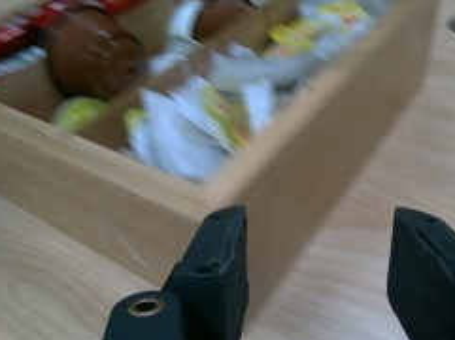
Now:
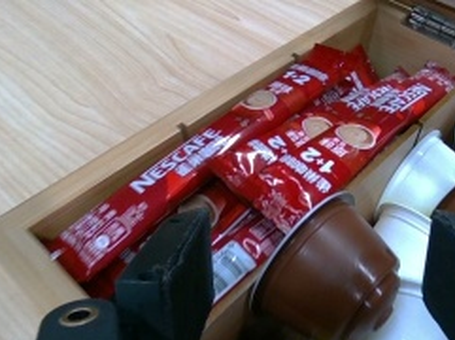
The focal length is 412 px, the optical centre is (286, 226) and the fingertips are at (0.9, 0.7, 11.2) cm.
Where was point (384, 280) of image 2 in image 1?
[119, 36]
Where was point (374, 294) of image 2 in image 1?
[111, 46]
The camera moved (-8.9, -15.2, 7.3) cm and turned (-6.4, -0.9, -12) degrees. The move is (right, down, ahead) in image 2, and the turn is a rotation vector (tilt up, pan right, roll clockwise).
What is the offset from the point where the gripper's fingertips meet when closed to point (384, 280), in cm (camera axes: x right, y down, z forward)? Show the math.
Match in image 1: (119, 36)
Lens distortion: small
With the camera's turn undone = (119, 36) rotated by (6.4, 0.9, 12) degrees = (166, -54)
Parallax in y = -54 - 280 = -334 px
Pixels from centre = -54 - 226 = -280 px
Depth = (focal length * move down - pixels from centre * move ahead) / parallax = (412 * (-15.2) - (-280) * 7.3) / (-334) = (-6262.4 - (-2044)) / (-334) = -4218.4 / (-334) = 12.6 cm
Right of the camera = (x - centre x) * depth / focal length = (384 - 286) * 12.6 / 412 = 3.0 cm
Down from the camera = (y - centre y) * depth / focal length = (280 - 226) * 12.6 / 412 = 1.7 cm
From the fingertips = (right, down, depth) - fingertips = (3.0, 1.7, 12.6) - (0.9, 0.7, 11.2) = (2.1, 1.0, 1.4) cm
Would the fingertips close on that exact spot? maybe
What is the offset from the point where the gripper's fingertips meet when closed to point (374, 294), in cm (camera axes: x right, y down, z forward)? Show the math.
Match in image 1: (111, 46)
Lens distortion: small
With the camera's turn undone = (111, 46) rotated by (6.4, 0.9, 12) degrees = (156, -45)
Parallax in y = -45 - 294 = -339 px
Pixels from centre = -45 - 226 = -271 px
Depth = (focal length * move down - pixels from centre * move ahead) / parallax = (412 * (-15.2) - (-271) * 7.3) / (-339) = (-6262.4 - (-1978.3)) / (-339) = -4284.1 / (-339) = 12.6 cm
Right of the camera = (x - centre x) * depth / focal length = (374 - 286) * 12.6 / 412 = 2.7 cm
Down from the camera = (y - centre y) * depth / focal length = (294 - 226) * 12.6 / 412 = 2.1 cm
From the fingertips = (right, down, depth) - fingertips = (2.7, 2.1, 12.6) - (0.9, 0.7, 11.2) = (1.8, 1.4, 1.4) cm
Would the fingertips close on that exact spot? maybe
